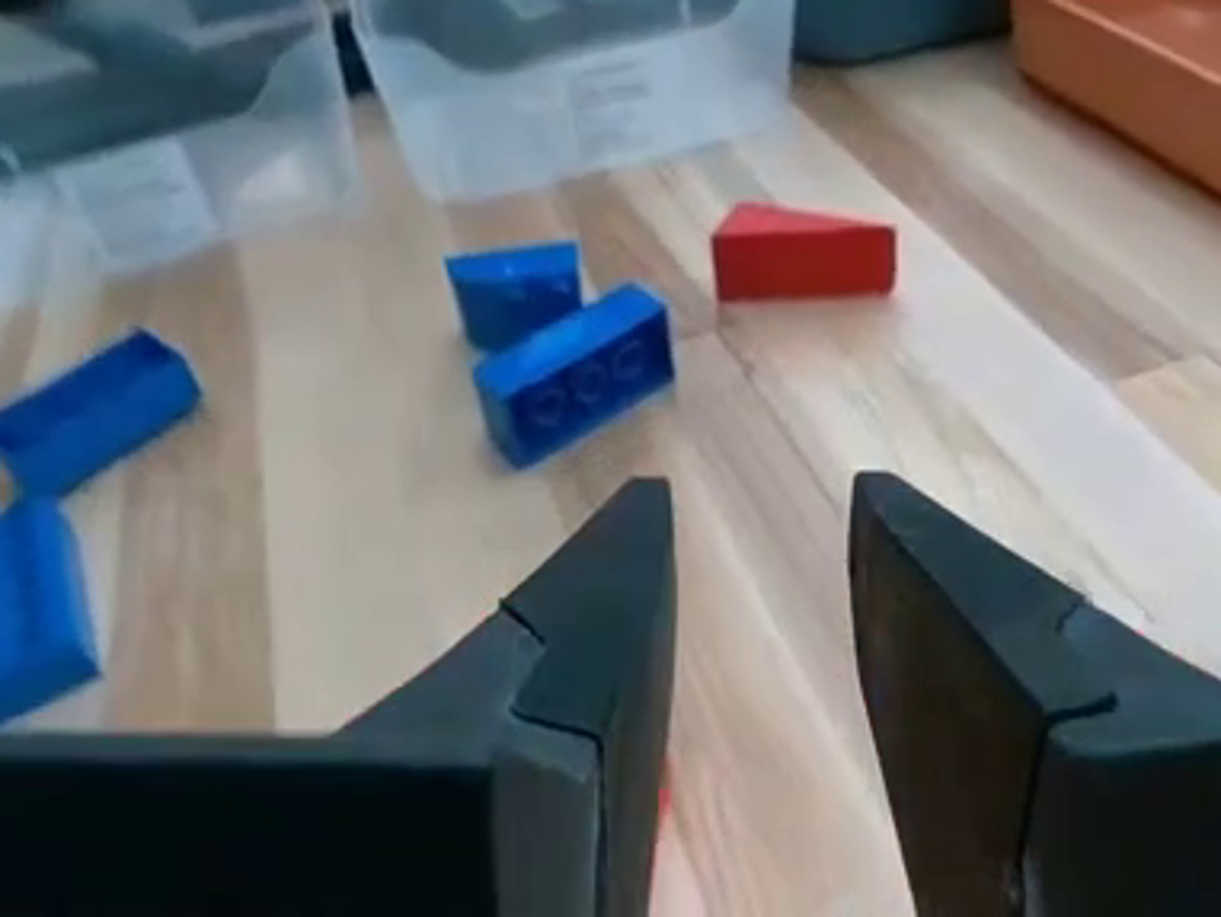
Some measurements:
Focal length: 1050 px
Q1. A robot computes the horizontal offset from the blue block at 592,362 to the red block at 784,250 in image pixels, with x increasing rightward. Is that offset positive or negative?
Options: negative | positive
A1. positive

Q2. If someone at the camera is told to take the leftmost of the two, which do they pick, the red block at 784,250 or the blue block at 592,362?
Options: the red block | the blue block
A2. the blue block

